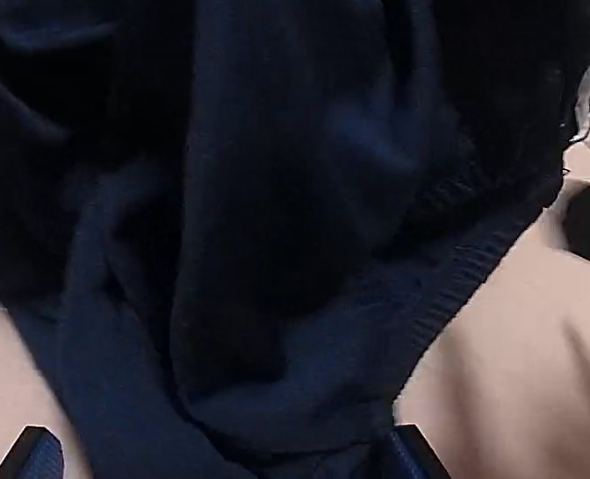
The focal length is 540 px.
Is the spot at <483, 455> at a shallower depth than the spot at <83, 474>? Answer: no
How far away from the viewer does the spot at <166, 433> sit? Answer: 12.3 centimetres
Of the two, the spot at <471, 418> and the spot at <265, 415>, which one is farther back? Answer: the spot at <471, 418>
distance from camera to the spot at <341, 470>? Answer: 13.1 centimetres
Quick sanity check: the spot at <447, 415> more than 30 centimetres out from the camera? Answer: no
